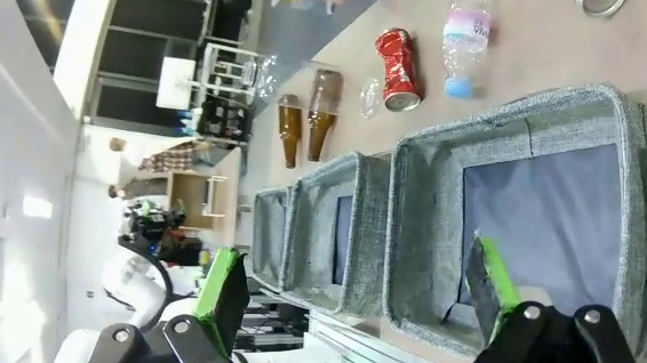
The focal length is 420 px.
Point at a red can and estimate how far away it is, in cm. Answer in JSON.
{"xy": [393, 45], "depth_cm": 61.4}
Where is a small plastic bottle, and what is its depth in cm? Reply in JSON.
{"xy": [466, 30], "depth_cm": 44.9}
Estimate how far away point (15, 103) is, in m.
2.826
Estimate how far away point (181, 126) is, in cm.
522.1
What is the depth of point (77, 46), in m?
4.252
